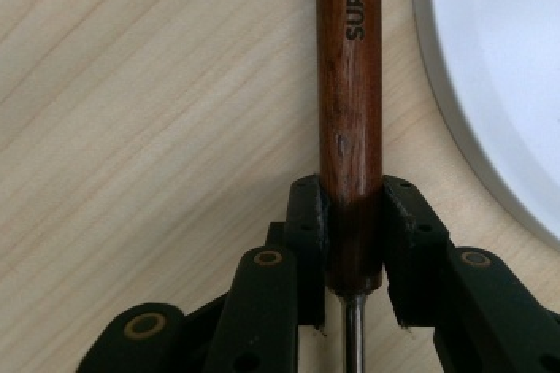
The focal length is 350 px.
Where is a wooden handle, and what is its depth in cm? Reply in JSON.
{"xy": [349, 10], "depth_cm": 7.9}
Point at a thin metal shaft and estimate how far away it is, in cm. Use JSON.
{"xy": [351, 302], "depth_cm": 8.7}
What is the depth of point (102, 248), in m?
0.11
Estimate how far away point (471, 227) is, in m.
0.11
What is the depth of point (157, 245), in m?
0.11
